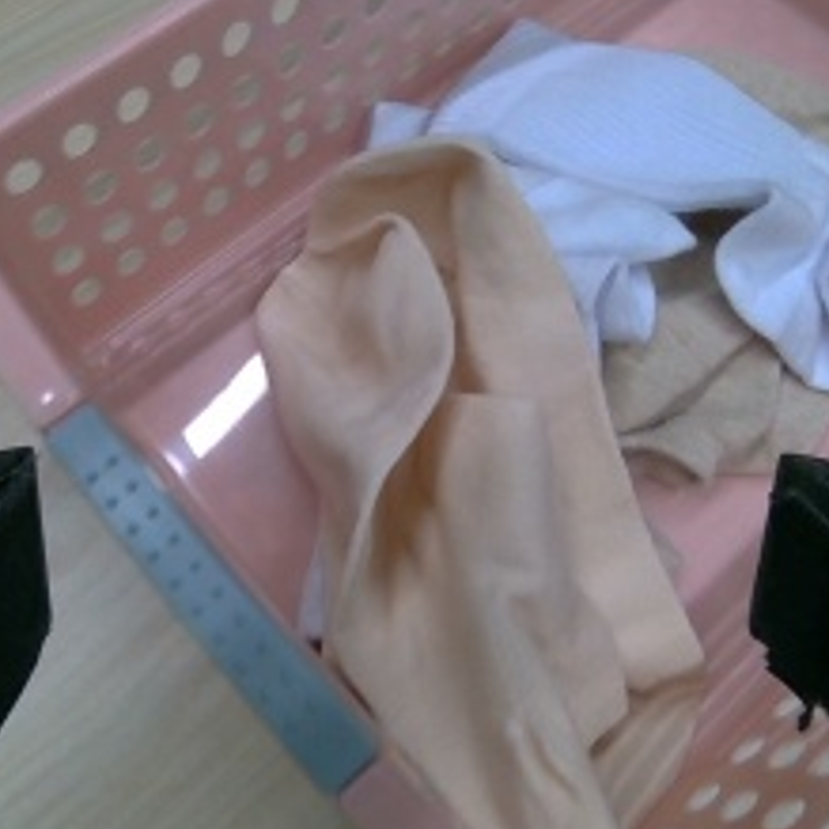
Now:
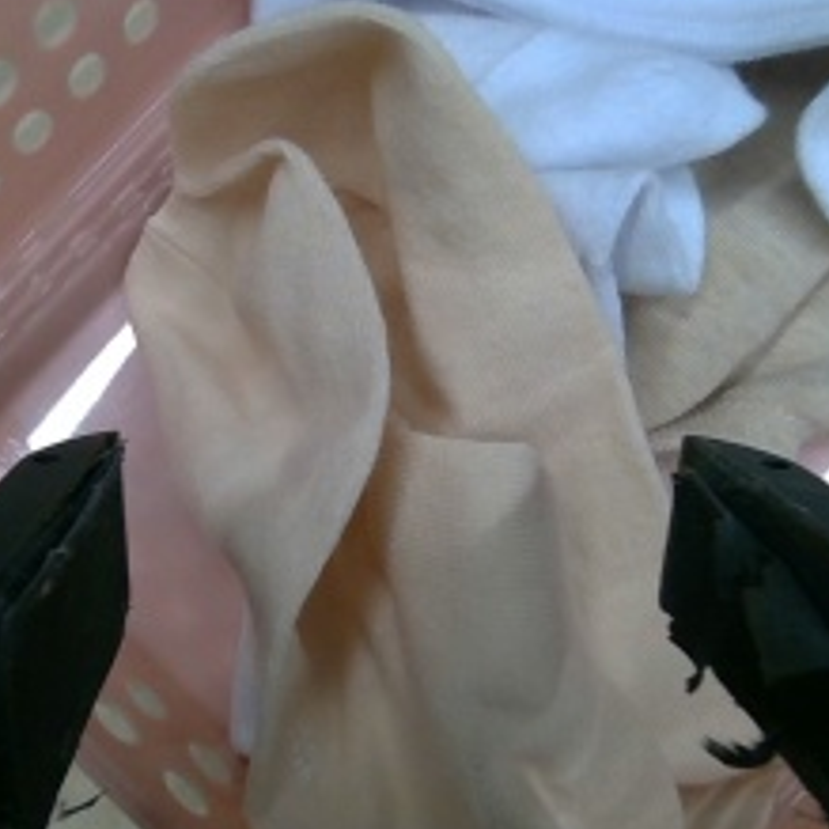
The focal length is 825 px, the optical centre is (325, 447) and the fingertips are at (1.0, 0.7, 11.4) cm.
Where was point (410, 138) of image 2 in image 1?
[477, 217]
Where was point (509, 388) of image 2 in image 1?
[525, 379]
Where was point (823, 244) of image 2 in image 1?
[734, 330]
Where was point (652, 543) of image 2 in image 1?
[616, 498]
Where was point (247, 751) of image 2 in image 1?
[317, 632]
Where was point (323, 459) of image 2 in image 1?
[406, 394]
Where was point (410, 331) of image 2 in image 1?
[463, 339]
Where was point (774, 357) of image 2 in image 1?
[702, 403]
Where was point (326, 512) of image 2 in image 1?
[407, 420]
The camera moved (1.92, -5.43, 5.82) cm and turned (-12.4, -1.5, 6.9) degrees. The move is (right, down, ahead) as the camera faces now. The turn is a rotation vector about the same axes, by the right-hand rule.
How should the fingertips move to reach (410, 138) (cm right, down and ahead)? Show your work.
Match in image 1: (477, 217)
Lens distortion: small
Without the rotation = (477, 217) rotated by (12.4, 1.5, -6.9) degrees = (472, -13)
Shift in y = -13 - 138 = -151 px
Pixels from centre = -13 - 447 = -460 px
Depth = (focal length * move down - pixels from centre * move ahead) / shift = (825 * (-5.43) - (-460) * 5.82) / (-151) = (-4479.75 - (-2677.2)) / (-151) = -1802.55 / (-151) = 11.9 cm
Right of the camera = (x - centre x) * depth / focal length = (410 - 325) * 11.9 / 825 = 1.2 cm
Down from the camera = (y - centre y) * depth / focal length = (138 - 447) * 11.9 / 825 = -4.5 cm
From the fingertips = (right, down, depth) - fingertips = (1.2, -4.5, 11.9) - (1.0, 0.7, 11.4) = (0.2, -5.2, 0.5) cm
If I closed now, would that point be between the fingertips? no
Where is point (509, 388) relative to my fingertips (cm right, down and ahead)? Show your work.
Match in image 1: (525, 379)
Lens distortion: small
Without the rotation = (525, 379) rotated by (12.4, 1.5, -6.9) degrees = (537, 166)
Shift in y = 166 - 388 = -222 px
Pixels from centre = 166 - 447 = -281 px
Depth = (focal length * move down - pixels from centre * move ahead) / shift = (825 * (-5.43) - (-281) * 5.82) / (-222) = (-4479.75 - (-1635.42)) / (-222) = -2844.33 / (-222) = 12.8 cm
Right of the camera = (x - centre x) * depth / focal length = (509 - 325) * 12.8 / 825 = 2.9 cm
Down from the camera = (y - centre y) * depth / focal length = (388 - 447) * 12.8 / 825 = -0.9 cm
From the fingertips = (right, down, depth) - fingertips = (2.9, -0.9, 12.8) - (1.0, 0.7, 11.4) = (1.9, -1.6, 1.4) cm
If I closed now, would that point be between the fingertips? no
